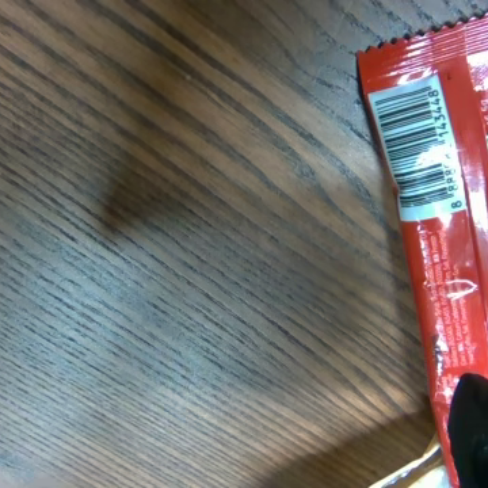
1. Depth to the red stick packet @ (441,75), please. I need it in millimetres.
100mm
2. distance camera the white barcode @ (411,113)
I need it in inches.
4.1in
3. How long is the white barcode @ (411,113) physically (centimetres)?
3.2cm
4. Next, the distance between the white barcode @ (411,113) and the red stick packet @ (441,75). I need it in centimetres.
1.0cm
